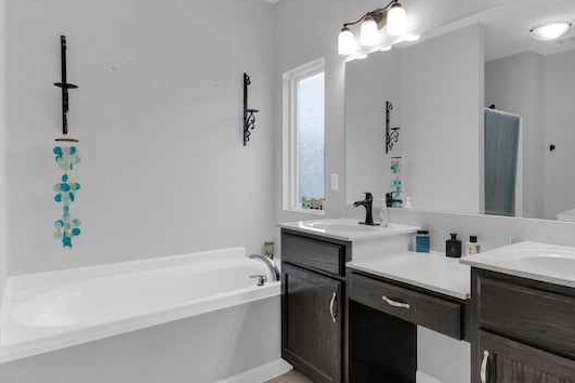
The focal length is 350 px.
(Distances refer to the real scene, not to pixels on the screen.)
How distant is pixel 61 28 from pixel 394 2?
78.2 inches

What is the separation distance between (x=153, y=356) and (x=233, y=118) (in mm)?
1760

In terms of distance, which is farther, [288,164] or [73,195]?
[288,164]

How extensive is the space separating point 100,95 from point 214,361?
179 centimetres

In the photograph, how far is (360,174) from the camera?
7.57 feet

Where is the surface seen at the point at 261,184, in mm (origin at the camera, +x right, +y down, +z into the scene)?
(-218, -62, 3057)

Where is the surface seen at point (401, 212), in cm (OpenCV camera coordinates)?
(66, 12, 204)

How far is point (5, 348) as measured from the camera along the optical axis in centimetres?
151

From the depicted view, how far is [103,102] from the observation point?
7.67 ft

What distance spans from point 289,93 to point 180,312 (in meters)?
1.90

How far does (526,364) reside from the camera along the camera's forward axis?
1.04 meters

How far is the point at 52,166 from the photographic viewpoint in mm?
2182

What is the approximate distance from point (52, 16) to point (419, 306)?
255cm

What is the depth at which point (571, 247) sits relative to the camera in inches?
52.6

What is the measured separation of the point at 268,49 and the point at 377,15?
1.19 meters

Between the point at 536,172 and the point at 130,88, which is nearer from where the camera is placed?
the point at 536,172

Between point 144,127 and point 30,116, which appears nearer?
point 30,116

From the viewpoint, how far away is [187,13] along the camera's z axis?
262 centimetres

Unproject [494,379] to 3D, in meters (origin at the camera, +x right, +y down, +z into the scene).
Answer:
(0.66, 0.60, 1.12)

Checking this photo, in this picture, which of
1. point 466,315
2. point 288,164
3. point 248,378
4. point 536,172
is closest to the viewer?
point 466,315

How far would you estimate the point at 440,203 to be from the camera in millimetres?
1833

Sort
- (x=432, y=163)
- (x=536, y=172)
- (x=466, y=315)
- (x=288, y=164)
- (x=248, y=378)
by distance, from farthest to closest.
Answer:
(x=288, y=164) → (x=248, y=378) → (x=432, y=163) → (x=536, y=172) → (x=466, y=315)

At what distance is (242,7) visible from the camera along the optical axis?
286cm
